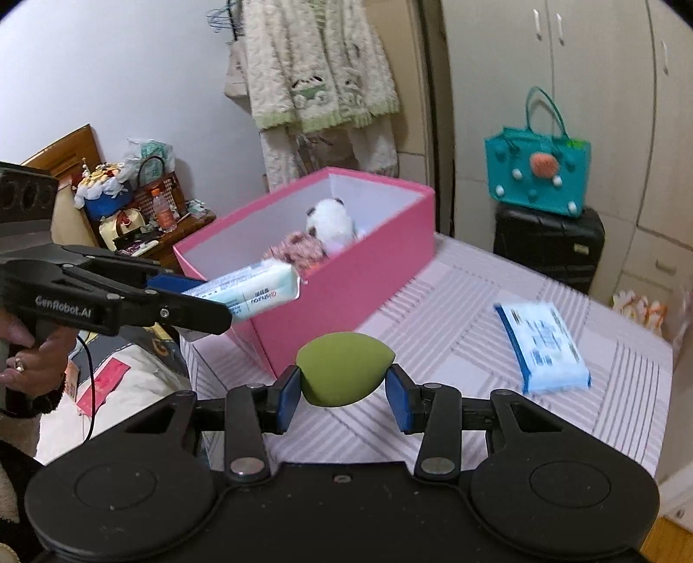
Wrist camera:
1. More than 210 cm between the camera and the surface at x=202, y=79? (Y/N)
N
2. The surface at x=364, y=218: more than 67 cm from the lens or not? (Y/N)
N
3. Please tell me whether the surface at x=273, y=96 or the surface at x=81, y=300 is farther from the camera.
the surface at x=273, y=96
